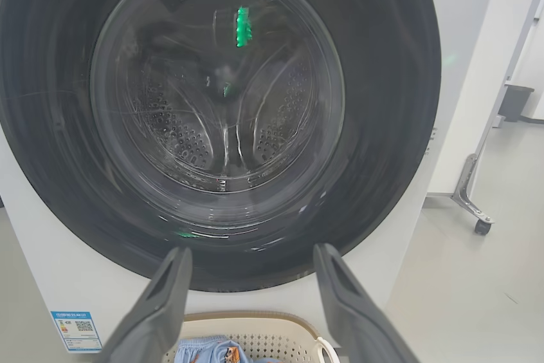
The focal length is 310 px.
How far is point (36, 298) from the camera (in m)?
0.66
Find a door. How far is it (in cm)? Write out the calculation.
Position in the image: (380, 134)
Edges: (4, 132), (429, 132)
Size in pixels = 429 - 4 = 425 px
True size ~ 46.8 cm
Depth = focal length * true size / size in pixels = 310 * 46.8 / 425 = 34.1 cm
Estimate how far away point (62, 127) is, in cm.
34.8
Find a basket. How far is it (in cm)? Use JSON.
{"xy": [310, 347], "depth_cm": 49.0}
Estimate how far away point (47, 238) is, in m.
0.43
